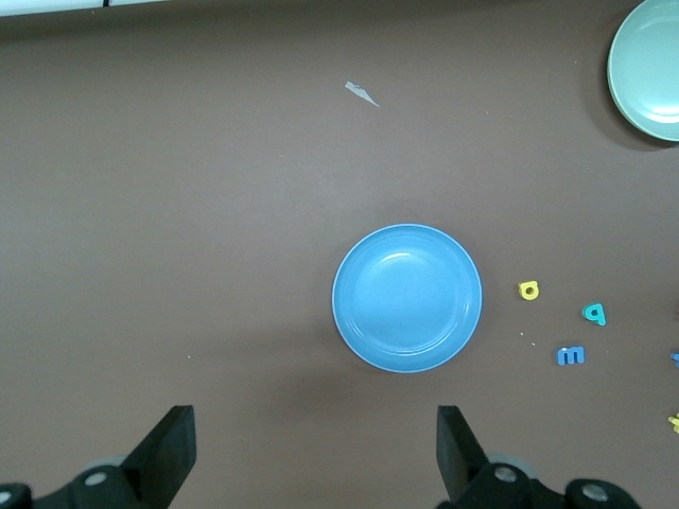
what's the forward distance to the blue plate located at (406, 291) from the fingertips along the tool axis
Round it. About 16 in.
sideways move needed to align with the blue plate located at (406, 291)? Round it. 4 in right.
